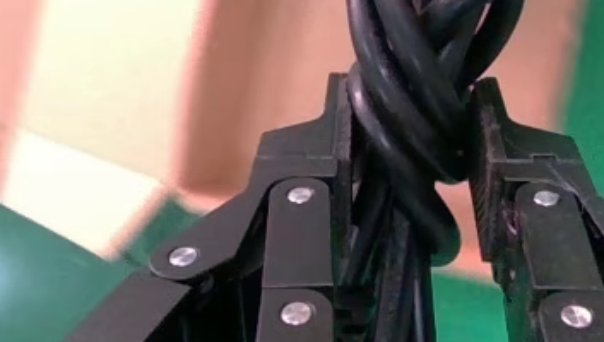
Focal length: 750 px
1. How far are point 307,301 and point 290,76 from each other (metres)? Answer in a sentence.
The actual distance between point 307,301 and point 290,76 is close to 0.31 meters.
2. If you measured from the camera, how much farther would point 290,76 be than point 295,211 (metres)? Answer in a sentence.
Measured from the camera, point 290,76 sits behind point 295,211 by 0.29 meters.
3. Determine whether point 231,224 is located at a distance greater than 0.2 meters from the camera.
No.
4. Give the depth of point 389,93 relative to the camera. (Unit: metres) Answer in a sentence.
Measured from the camera, point 389,93 is 0.14 meters away.
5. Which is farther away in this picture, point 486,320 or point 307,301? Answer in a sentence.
Ranking point 486,320 and point 307,301 by depth, the farther comes out as point 486,320.
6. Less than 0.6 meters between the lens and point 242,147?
Yes.
